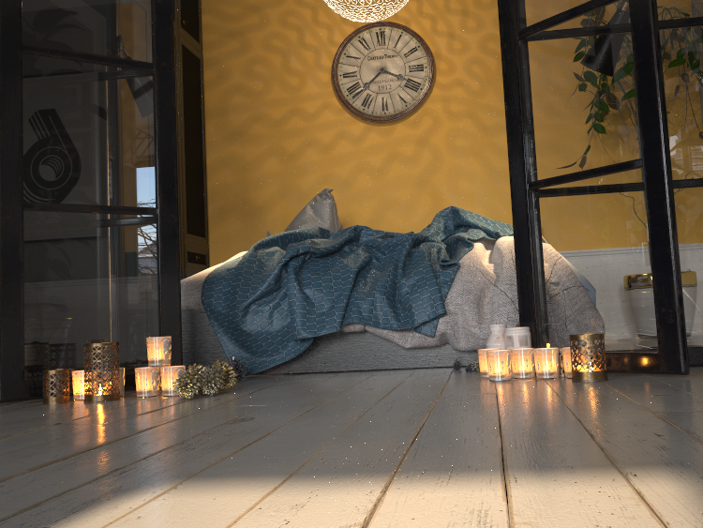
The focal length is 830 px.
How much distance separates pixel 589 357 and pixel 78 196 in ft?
5.96

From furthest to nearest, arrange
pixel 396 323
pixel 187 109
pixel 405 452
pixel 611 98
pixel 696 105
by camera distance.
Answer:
pixel 187 109 → pixel 396 323 → pixel 696 105 → pixel 611 98 → pixel 405 452

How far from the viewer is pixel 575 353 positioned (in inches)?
101

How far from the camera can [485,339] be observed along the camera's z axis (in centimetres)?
327

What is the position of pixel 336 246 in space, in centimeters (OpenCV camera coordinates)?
(-7, -8, 363)

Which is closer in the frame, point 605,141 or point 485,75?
point 605,141

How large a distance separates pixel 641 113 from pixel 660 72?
0.44ft

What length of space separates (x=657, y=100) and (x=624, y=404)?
41.5 inches

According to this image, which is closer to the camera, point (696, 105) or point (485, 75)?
point (696, 105)

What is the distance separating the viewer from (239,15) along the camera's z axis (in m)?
5.98

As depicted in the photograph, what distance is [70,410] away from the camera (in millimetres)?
2492

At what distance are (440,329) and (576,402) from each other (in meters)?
1.38

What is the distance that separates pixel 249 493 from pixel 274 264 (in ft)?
8.37

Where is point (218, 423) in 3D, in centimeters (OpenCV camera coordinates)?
(-31, 37, 195)

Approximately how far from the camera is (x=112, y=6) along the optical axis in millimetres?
3080

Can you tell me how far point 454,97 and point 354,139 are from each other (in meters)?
0.75

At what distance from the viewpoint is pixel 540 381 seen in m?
2.61

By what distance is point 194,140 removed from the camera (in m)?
5.72

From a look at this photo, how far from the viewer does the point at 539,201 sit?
2886 mm

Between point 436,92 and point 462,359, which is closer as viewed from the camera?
point 462,359

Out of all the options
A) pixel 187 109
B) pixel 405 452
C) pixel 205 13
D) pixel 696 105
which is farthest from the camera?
pixel 205 13

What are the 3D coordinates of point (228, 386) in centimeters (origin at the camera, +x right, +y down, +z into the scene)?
(-41, 41, 280)

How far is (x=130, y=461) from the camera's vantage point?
1.45 m
